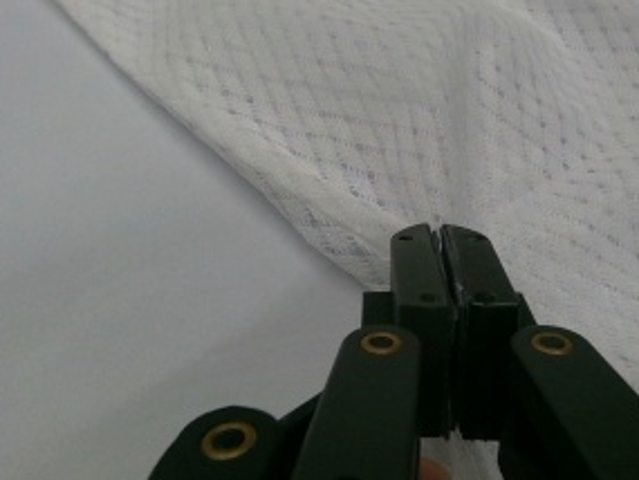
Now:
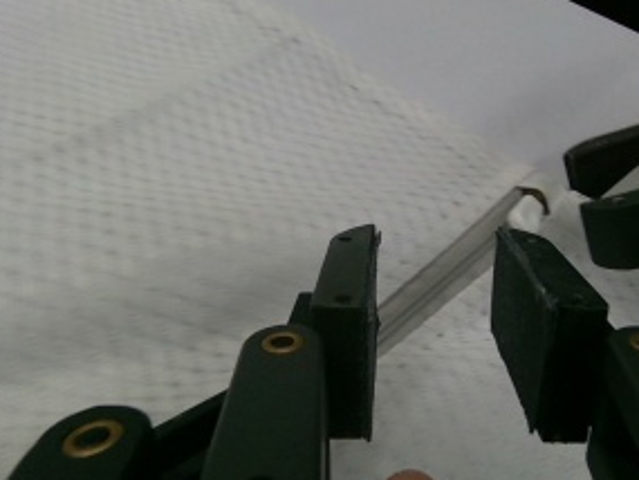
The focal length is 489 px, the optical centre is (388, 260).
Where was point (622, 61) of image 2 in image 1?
out of view
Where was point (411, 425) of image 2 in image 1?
out of view
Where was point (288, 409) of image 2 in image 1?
on the gripper
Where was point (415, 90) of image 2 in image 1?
out of view
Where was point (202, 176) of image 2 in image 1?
hidden
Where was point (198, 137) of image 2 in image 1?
hidden
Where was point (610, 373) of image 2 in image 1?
on the gripper
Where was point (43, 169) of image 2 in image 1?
hidden
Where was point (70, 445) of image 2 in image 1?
on the gripper
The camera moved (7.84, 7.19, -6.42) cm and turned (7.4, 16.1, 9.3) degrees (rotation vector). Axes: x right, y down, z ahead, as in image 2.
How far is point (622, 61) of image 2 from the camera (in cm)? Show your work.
In image 1: out of view, so can't triangulate
Depth by eye ≈ 27.6 cm
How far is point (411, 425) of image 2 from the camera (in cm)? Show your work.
In image 1: out of view, so can't triangulate
Depth by eye ≈ 12.7 cm
